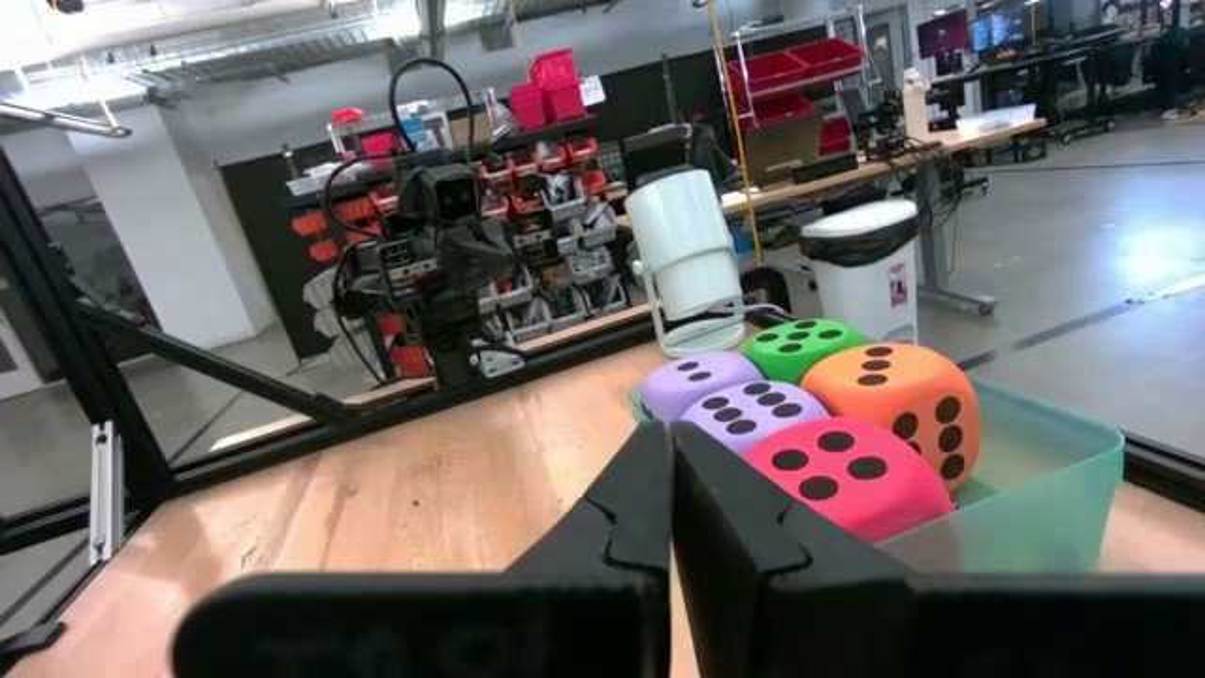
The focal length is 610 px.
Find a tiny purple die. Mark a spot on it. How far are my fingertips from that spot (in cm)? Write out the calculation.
Where the fingertips would meet: pixel (667, 448), depth ≈ 10.9 cm
Tiny purple die: pixel (701, 373), depth ≈ 42.8 cm
Ahead = object depth - fingertip depth = 42.8 - 10.9 = 31.9 cm
Right of the fingertips ≈ 5.5 cm
Down from the fingertips ≈ 0.2 cm
Straight-line distance = √(ahead² + right² + down²) = √(31.9² + 5.5² + 0.2²) = 32.4 cm
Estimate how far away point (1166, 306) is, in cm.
223.9
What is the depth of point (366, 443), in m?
0.700
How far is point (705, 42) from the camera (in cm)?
486.2
